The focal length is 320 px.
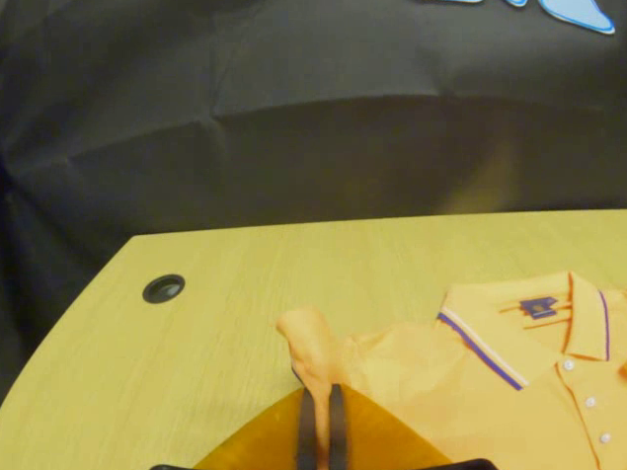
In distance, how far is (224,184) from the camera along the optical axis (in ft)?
1.51

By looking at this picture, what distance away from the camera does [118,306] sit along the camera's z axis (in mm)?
321

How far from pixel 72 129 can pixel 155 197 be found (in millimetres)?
247

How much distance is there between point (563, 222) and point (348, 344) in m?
0.39

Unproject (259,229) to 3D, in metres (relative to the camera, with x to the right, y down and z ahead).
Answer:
(-0.080, -0.009, 0.459)

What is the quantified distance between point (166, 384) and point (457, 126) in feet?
1.54

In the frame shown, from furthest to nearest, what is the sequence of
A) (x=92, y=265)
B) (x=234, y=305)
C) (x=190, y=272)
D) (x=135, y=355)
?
(x=92, y=265)
(x=190, y=272)
(x=234, y=305)
(x=135, y=355)

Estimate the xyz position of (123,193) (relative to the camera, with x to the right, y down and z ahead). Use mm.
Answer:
(-340, -89, 490)

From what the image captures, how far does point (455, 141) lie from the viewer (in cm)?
38.3

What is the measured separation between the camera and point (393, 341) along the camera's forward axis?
9.39 inches

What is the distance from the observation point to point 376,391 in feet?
0.66

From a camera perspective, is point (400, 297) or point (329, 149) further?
point (329, 149)

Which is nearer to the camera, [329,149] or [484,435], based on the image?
[484,435]

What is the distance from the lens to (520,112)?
13.40 inches

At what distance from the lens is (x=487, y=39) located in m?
0.29

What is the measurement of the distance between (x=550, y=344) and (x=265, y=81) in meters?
0.47

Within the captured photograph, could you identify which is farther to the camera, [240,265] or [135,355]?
[240,265]

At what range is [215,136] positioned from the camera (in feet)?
1.39

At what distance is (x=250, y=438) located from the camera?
0.09 meters

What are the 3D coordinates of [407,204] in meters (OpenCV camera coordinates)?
(0.135, -0.050, 0.441)

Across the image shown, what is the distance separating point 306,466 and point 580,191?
56.3cm

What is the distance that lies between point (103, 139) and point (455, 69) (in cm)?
56.4

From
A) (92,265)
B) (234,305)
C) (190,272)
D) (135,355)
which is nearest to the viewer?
(135,355)
